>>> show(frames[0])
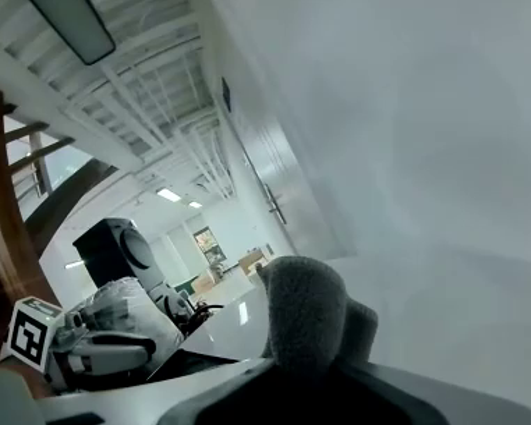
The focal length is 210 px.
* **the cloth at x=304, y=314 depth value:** 8.7 cm
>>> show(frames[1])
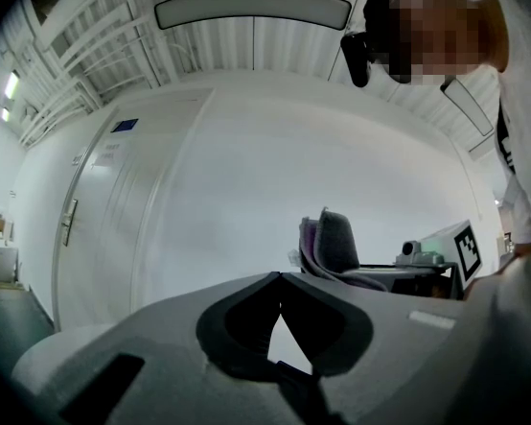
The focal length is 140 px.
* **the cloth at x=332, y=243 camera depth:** 13.4 cm
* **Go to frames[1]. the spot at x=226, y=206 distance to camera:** 64.2 cm
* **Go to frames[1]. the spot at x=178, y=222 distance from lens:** 62.3 cm
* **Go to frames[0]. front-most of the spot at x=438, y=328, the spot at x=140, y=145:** the spot at x=438, y=328
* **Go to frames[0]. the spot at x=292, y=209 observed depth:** 126.5 cm
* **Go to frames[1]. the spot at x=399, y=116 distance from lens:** 95.3 cm
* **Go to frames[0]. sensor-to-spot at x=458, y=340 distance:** 13.1 cm
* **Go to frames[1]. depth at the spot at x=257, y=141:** 75.0 cm
